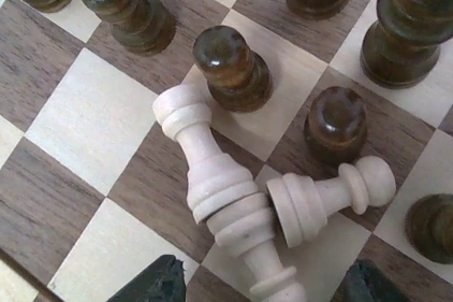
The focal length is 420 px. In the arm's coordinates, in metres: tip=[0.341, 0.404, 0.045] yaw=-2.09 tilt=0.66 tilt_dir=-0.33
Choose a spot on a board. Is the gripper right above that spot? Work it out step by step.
Board: at (102, 128)
Going straight down, the gripper lands at: (269, 275)
Offset right in the picture ≈ -0.046 m
Offset up in the picture ≈ 0.036 m
Picture right, in the arm's axes = (cos(yaw), sin(yaw)) = (cos(-2.09), sin(-2.09)) = (-0.496, -0.868)
Picture up, in the arm's axes = (-sin(yaw), cos(yaw)) = (0.868, -0.496)
Move = offset right × picture right + offset up × picture up = -0.046 × (-0.496, -0.868) + 0.036 × (0.868, -0.496) = (0.054, 0.022) m
Target = tip + move = (0.341, 0.404) + (0.054, 0.022) = (0.395, 0.426) m
Length of the move = √(0.054² + 0.022²) = 0.058 m
Lined up (within 0.02 m)? 0.058 ≥ 0.02, so no
